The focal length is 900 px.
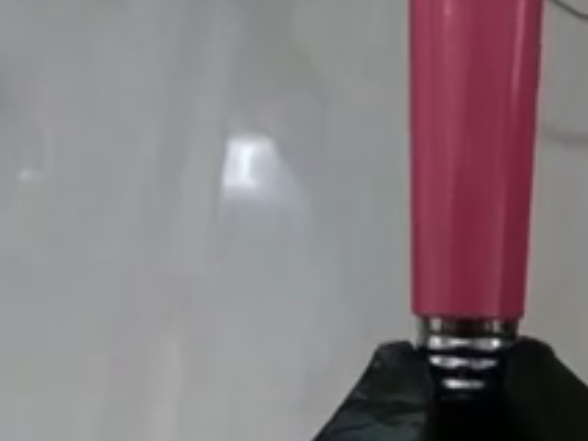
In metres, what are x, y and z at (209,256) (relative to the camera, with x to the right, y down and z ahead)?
(-0.038, 0.017, 0.424)

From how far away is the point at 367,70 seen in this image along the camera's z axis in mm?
466

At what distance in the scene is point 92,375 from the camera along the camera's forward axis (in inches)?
15.84

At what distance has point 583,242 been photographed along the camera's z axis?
16.40 inches

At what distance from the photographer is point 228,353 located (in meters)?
0.40

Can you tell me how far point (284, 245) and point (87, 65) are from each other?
5.76 inches

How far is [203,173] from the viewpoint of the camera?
0.44 meters

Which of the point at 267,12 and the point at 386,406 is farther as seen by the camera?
the point at 267,12

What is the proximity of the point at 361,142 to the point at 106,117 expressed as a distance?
0.13 meters

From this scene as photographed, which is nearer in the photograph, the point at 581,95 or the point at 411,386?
the point at 411,386

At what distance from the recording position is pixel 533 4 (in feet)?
0.32

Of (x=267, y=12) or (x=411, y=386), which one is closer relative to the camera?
(x=411, y=386)

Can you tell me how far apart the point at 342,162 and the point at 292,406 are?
0.12 metres

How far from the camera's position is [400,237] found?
1.389ft

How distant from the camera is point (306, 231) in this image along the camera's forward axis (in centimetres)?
42.8

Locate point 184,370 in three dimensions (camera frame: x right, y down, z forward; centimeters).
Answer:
(-4.7, 6.6, 40.1)

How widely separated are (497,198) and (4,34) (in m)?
0.44
